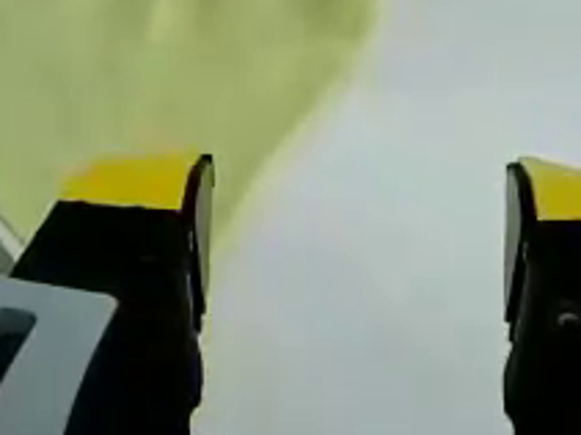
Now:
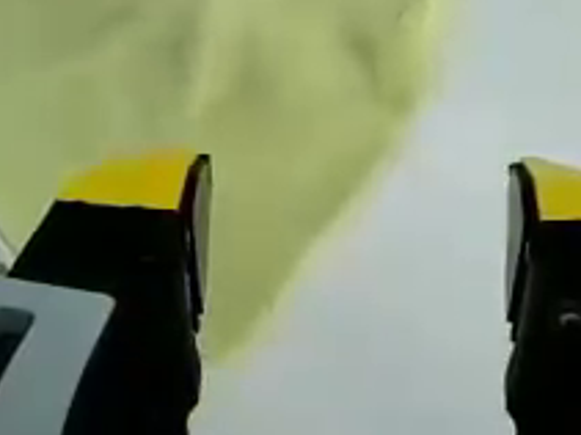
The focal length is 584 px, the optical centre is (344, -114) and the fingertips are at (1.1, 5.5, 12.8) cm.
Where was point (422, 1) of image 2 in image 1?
out of view
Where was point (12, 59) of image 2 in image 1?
out of view
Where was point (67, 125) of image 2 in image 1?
[37, 79]
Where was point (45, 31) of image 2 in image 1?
out of view
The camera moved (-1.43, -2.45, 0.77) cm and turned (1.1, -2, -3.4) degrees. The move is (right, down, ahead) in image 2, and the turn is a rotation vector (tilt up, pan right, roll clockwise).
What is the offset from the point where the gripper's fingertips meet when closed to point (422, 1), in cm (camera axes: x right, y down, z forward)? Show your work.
Match in image 1: out of view, so can't triangulate
Depth: about 24.5 cm
Right of the camera = (x - centre x) * depth / focal length = (422 - 344) * 24.5 / 584 = 3.3 cm
Down from the camera = (y - centre y) * depth / focal length = (1 - (-114)) * 24.5 / 584 = 4.8 cm
From the fingertips = (right, down, depth) - fingertips = (3.3, 4.8, 24.5) - (1.1, 5.5, 12.8) = (2.2, -0.7, 11.7) cm
Between the fingers? no
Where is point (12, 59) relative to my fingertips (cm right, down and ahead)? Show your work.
Match in image 1: out of view, so can't triangulate
Depth: about 25.1 cm
Right of the camera: about -16.7 cm
Down from the camera: about 8.7 cm
From the fingertips = (right, down, depth) - fingertips = (-16.7, 8.7, 25.1) - (1.1, 5.5, 12.8) = (-17.8, 3.2, 12.3) cm
Between the fingers? no
